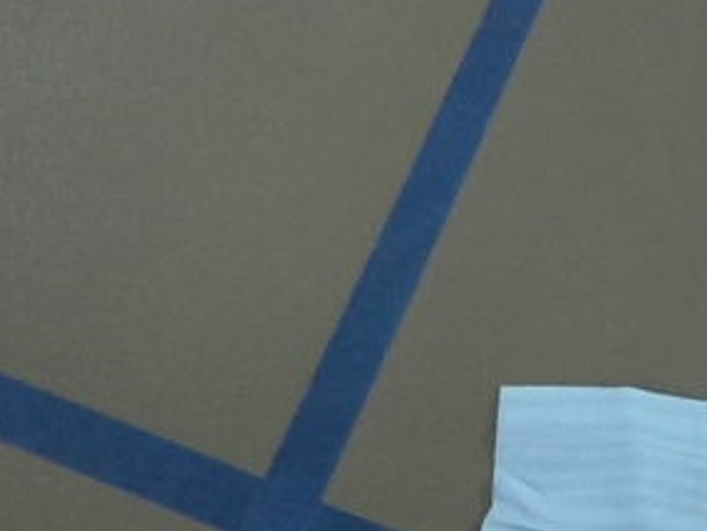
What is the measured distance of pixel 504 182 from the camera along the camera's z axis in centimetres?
21.0

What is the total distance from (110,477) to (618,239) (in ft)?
0.31

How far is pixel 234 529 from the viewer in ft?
0.61

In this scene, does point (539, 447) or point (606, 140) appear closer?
point (539, 447)

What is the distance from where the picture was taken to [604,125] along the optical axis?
21.4 cm

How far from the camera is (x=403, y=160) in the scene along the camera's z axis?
0.692 ft

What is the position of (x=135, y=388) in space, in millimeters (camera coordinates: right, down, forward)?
(-35, 20, 195)

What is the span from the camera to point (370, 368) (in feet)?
0.64

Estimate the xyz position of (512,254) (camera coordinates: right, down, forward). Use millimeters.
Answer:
(28, -2, 204)

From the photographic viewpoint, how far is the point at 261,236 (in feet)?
0.67

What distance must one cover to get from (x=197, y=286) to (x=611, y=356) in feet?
0.24

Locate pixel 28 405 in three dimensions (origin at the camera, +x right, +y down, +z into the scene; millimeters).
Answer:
(-51, 22, 194)

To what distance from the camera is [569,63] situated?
219mm

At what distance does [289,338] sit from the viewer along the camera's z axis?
0.650 feet

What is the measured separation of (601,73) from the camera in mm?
219

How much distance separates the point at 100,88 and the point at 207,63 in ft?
0.06

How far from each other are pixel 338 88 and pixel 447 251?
3.8 centimetres

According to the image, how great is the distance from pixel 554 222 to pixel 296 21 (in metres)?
0.06

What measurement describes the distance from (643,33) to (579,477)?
0.09 metres

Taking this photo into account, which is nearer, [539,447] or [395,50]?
[539,447]

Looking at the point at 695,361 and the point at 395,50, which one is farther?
the point at 395,50
